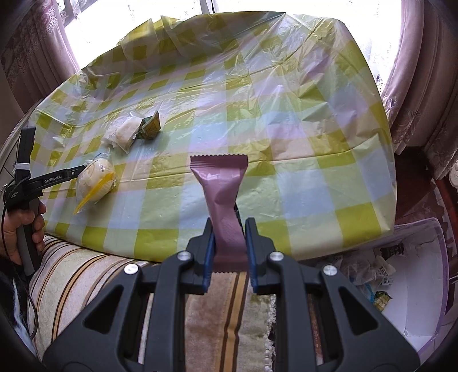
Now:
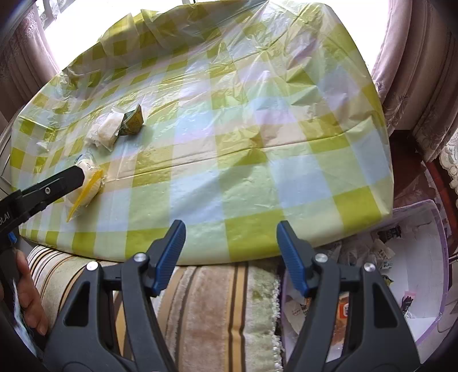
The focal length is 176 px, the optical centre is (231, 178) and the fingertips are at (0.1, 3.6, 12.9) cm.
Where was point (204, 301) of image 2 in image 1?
[205, 300]
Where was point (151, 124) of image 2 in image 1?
[168, 130]
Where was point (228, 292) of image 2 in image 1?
[228, 293]
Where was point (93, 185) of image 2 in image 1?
[105, 184]
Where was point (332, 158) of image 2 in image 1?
[338, 174]
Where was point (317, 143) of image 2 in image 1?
[324, 159]
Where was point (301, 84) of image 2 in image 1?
[313, 100]
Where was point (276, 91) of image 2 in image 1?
[289, 106]
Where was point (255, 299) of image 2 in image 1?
[253, 302]
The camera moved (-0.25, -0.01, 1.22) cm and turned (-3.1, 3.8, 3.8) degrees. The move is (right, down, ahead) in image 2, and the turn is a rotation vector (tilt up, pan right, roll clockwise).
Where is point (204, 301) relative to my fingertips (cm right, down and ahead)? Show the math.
In image 1: (205, 300)
Lens distortion: large, but it mostly cancels out here
With the camera's turn undone = (205, 300) rotated by (3.1, -3.8, -3.8) degrees = (202, 289)
Disparity in y = 289 - 301 = -12 px
Pixels from centre = 289 - 178 = 111 px
Depth = (focal length * move down - pixels from centre * move ahead) / disparity = (176 * (-0.01) - 111 * 1.22) / (-12) = (-1.76 - 135.42) / (-12) = -137.18 / (-12) = 11.4 cm
Right of the camera: about -2.1 cm
Down from the camera: about 9.8 cm
From the fingertips = (right, down, depth) - fingertips = (-2.1, 9.8, 11.4) - (0.1, 3.6, 12.9) = (-2.2, 6.2, -1.5) cm
If I closed now, would that point be between the fingertips? no
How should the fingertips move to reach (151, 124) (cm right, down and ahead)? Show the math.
In image 1: (168, 130)
Lens distortion: too large to triangulate
Depth by eye: about 25.5 cm
Right of the camera: about -12.9 cm
Down from the camera: about -8.8 cm
From the fingertips = (right, down, depth) - fingertips = (-12.9, -8.8, 25.5) - (0.1, 3.6, 12.9) = (-13.0, -12.4, 12.6) cm
If I closed now, would that point be between the fingertips? no
